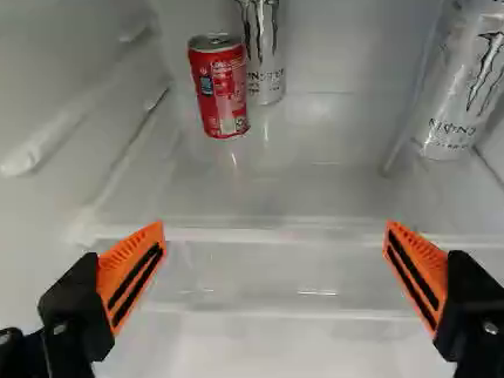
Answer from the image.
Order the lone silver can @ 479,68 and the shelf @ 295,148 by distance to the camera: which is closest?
the lone silver can
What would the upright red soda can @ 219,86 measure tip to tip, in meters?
0.107 m
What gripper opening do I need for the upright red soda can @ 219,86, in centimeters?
5.1 cm
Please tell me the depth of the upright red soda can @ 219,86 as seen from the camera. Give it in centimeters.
27.7 cm
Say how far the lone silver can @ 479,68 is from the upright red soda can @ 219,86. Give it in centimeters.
22.5 cm
